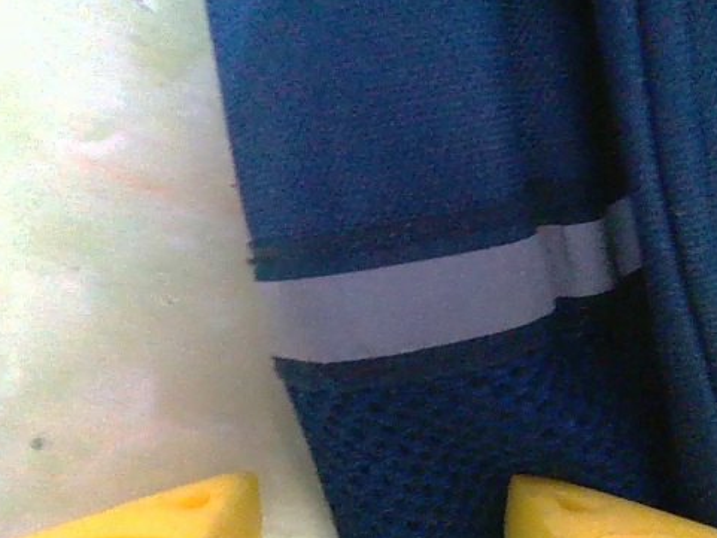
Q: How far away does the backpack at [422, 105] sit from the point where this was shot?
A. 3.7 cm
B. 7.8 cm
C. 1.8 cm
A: B
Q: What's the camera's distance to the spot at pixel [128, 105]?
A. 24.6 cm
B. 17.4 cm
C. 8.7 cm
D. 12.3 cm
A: C
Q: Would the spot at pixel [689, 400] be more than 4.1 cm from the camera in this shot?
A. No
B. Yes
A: B
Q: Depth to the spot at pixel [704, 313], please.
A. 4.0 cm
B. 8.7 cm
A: B
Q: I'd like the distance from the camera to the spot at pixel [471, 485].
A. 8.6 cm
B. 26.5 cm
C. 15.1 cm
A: A
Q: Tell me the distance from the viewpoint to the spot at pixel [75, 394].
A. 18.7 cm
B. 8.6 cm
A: B
